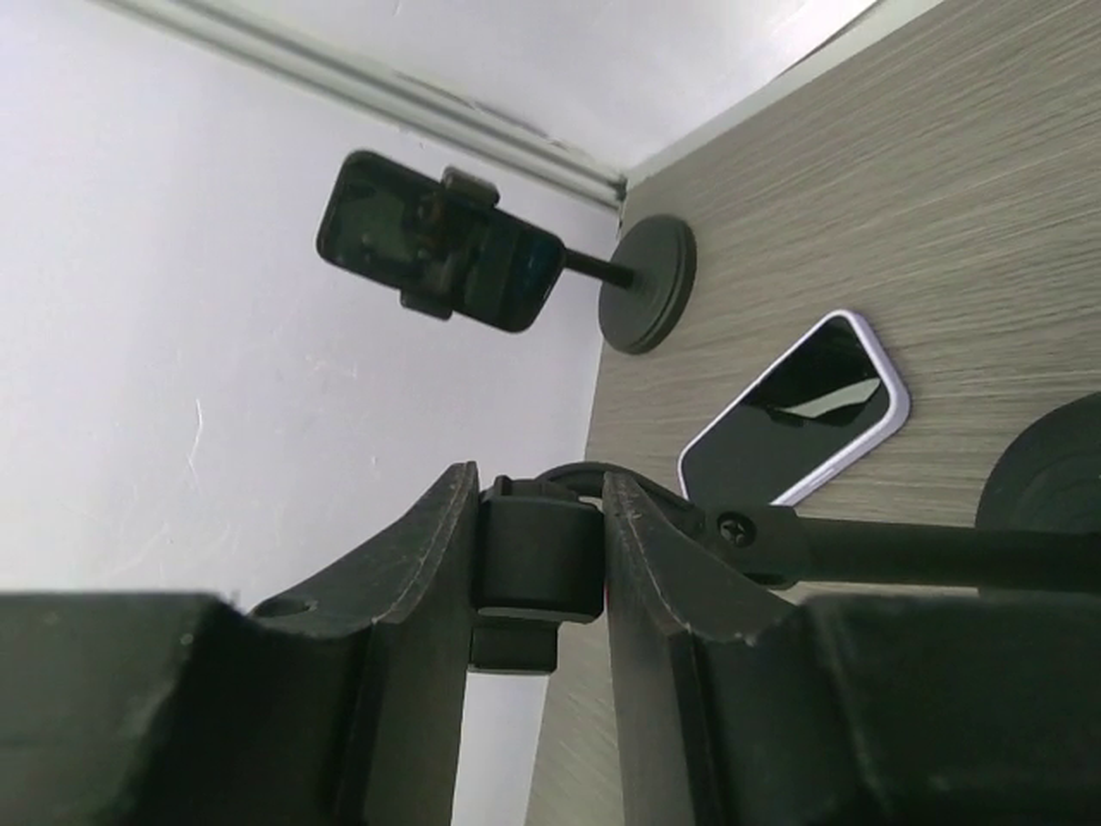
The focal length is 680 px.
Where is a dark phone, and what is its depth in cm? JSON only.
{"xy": [399, 231], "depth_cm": 41.7}
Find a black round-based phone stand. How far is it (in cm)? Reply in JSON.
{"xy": [640, 314], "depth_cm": 51.8}
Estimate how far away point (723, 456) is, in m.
0.41
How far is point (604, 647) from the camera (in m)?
0.49
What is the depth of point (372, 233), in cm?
41.5
